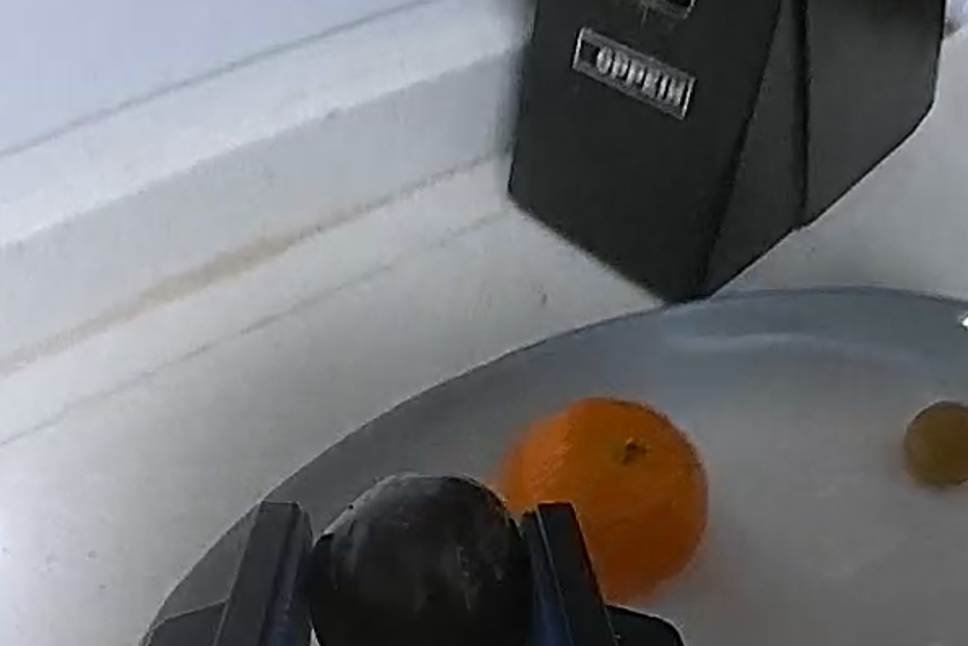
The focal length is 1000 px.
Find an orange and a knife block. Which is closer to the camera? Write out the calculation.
Orange: pixel (619, 462), depth ≈ 21.0 cm
Knife block: pixel (710, 124), depth ≈ 26.8 cm
Depths: 21.0 < 26.8
Answer: orange
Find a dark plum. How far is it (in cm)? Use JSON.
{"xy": [420, 586], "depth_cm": 10.5}
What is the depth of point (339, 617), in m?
0.106
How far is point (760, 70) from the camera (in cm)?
25.0
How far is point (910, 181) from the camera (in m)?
0.355
